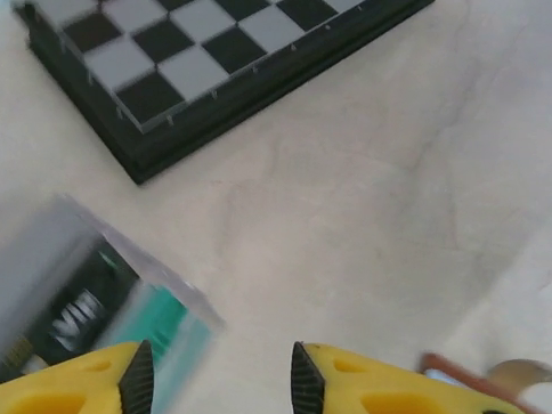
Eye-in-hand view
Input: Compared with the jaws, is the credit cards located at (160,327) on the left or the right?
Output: left
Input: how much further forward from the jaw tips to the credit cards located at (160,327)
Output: 129 mm
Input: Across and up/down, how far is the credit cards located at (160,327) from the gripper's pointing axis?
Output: left by 34 mm, down by 107 mm
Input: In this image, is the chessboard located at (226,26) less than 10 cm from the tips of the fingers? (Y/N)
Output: N
